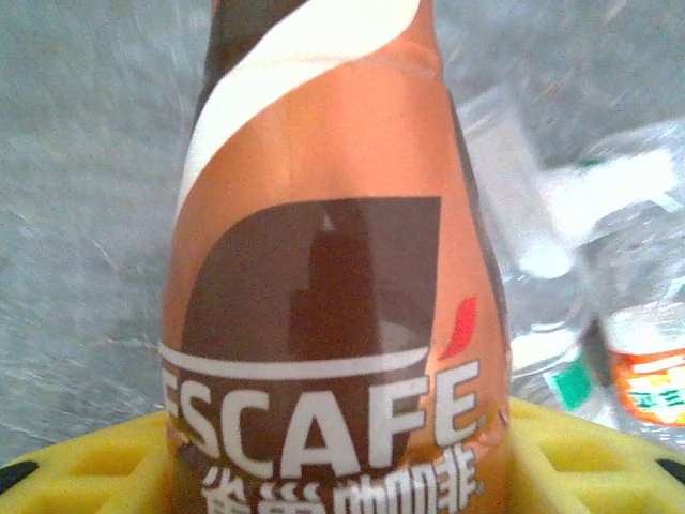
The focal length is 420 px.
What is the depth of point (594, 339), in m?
0.25
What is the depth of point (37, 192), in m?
0.15
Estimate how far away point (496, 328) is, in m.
0.06
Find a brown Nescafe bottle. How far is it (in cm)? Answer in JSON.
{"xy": [334, 350], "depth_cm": 5.4}
